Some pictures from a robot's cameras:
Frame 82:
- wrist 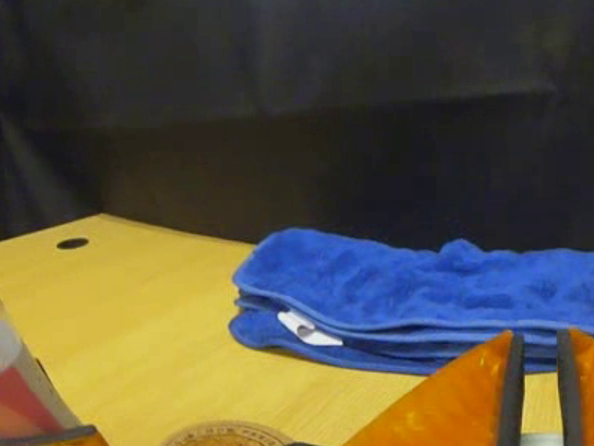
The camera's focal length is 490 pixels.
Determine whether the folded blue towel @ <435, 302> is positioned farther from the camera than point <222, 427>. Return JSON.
{"estimate": true}

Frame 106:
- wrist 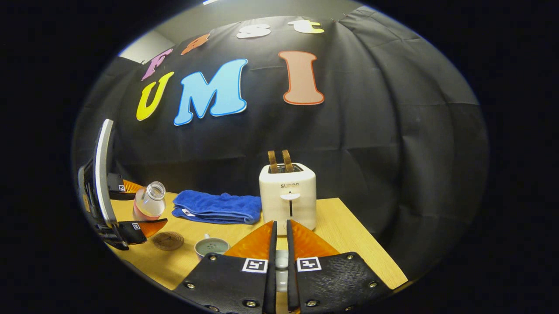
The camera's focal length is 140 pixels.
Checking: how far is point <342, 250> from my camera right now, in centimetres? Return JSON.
{"estimate_cm": 20.0}

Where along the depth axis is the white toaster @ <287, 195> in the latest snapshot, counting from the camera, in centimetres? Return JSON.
{"estimate_cm": 26.3}

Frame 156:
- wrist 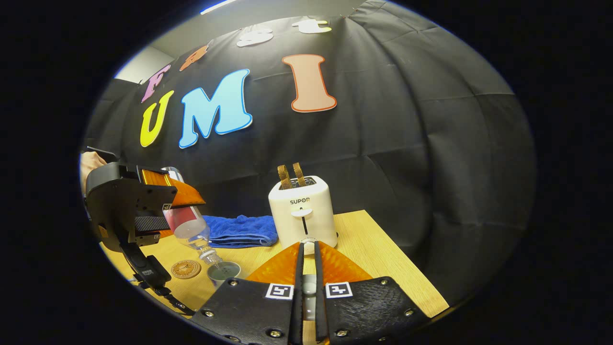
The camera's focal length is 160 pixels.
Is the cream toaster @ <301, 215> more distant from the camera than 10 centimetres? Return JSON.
{"estimate": true}

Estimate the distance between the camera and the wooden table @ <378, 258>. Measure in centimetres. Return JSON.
{"estimate_cm": 22.7}

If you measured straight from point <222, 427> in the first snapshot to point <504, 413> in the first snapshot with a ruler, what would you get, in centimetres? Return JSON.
{"estimate_cm": 22.4}

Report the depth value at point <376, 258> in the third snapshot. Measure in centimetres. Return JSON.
{"estimate_cm": 23.2}

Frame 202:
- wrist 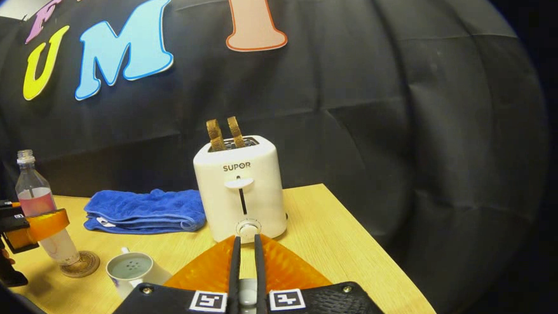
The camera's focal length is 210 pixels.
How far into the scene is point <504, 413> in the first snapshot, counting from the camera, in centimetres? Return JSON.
{"estimate_cm": 9.9}

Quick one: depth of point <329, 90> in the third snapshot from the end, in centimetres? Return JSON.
{"estimate_cm": 47.0}

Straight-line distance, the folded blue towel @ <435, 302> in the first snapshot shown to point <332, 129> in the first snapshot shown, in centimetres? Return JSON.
{"estimate_cm": 22.7}

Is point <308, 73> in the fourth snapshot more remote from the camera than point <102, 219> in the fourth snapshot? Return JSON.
{"estimate": true}

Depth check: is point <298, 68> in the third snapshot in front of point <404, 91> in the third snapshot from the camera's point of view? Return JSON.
{"estimate": false}

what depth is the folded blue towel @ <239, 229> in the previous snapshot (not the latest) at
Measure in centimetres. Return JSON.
{"estimate_cm": 39.8}

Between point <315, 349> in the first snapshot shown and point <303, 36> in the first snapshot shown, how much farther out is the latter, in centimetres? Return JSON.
{"estimate_cm": 11.6}

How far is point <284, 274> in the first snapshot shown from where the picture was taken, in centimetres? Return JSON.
{"estimate_cm": 43.4}

